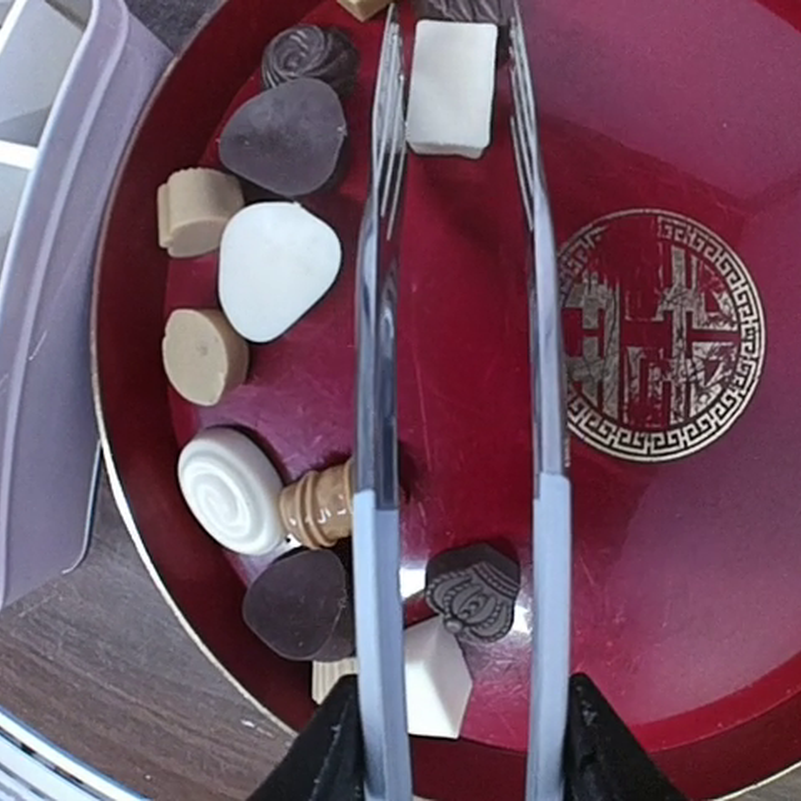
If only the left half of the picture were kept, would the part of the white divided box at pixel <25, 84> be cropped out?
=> no
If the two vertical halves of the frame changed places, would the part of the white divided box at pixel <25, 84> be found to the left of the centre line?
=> no
